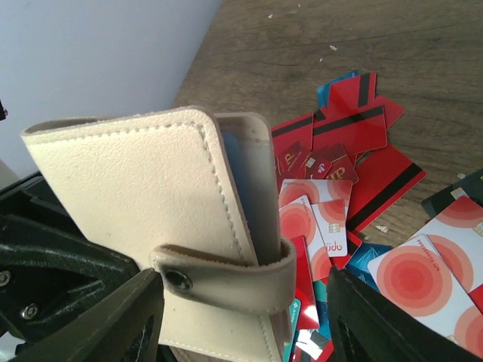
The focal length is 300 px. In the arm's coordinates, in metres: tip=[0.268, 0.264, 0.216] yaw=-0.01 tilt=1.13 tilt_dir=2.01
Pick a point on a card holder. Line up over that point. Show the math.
Card holder: at (145, 185)
Where the gripper would land: (244, 287)
Error right in the picture ≈ -0.004 m
Error up in the picture ≈ 0.024 m
Picture right, in the arm's axes = (cos(yaw), sin(yaw)) = (cos(-0.01), sin(-0.01)) = (1.000, -0.010)
Picture up, in the arm's axes = (-sin(yaw), cos(yaw)) = (0.010, 1.000)
Move = error right × picture right + error up × picture up = -0.004 × (1.000, -0.010) + 0.024 × (0.010, 1.000) = (-0.004, 0.024) m
New position = tip + move = (0.268, 0.264) + (-0.004, 0.024) = (0.264, 0.288) m
Length of the move = √((-0.004)² + 0.024²) = 0.024 m
Lined up before moving (within 0.02 m)? 0.024 ≥ 0.02, so no
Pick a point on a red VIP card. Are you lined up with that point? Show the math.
Red VIP card: at (388, 173)
Where the gripper would land: (244, 287)
Error right in the picture ≈ 0.007 m
Error up in the picture ≈ 0.126 m
Picture right, in the arm's axes = (cos(yaw), sin(yaw)) = (cos(-0.01), sin(-0.01)) = (1.000, -0.010)
Picture up, in the arm's axes = (-sin(yaw), cos(yaw)) = (0.010, 1.000)
Move = error right × picture right + error up × picture up = 0.007 × (1.000, -0.010) + 0.126 × (0.010, 1.000) = (0.008, 0.126) m
New position = tip + move = (0.268, 0.264) + (0.008, 0.126) = (0.276, 0.390) m
Length of the move = √(0.008² + 0.126²) = 0.126 m
Lined up (within 0.02 m)? 0.126 ≥ 0.02, so no
